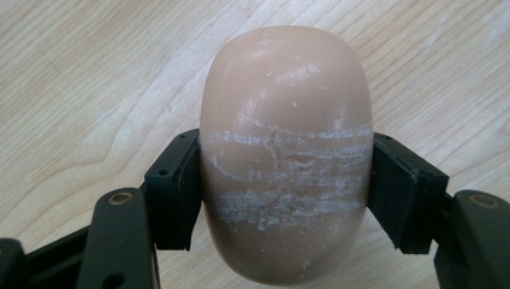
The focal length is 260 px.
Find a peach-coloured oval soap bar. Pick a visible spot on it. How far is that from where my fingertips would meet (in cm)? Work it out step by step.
Where the fingertips would meet: pixel (278, 149), depth ≈ 11.2 cm
Peach-coloured oval soap bar: pixel (285, 117), depth ≈ 6.5 cm
Ahead = object depth - fingertip depth = 6.5 - 11.2 = -4.7 cm
Right of the fingertips ≈ -0.2 cm
Down from the fingertips ≈ -0.9 cm
Straight-line distance = √(ahead² + right² + down²) = √((-4.7)² + (-0.2)² + (-0.9)²) = 4.8 cm
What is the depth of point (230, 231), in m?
0.076
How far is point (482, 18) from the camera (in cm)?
12.0
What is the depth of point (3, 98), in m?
0.136
